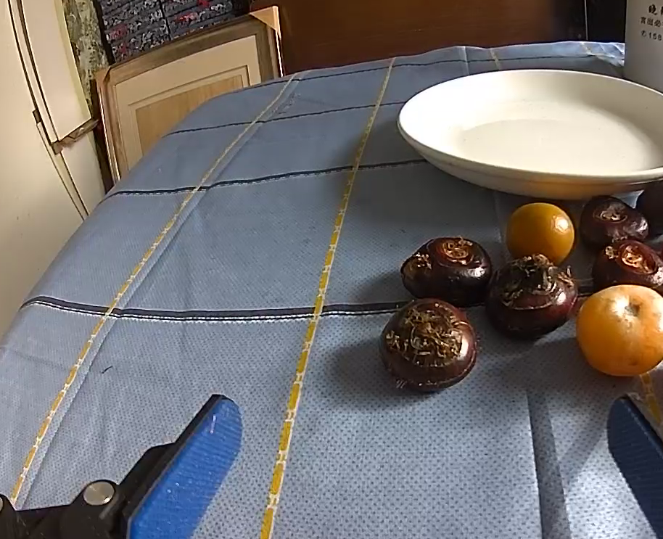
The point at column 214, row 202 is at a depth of 379 mm.
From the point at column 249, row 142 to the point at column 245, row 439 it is 364 mm.
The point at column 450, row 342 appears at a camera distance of 176 mm.
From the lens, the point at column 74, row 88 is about 1226 mm away.
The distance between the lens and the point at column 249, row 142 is 478 mm.
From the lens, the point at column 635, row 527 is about 108 mm away.
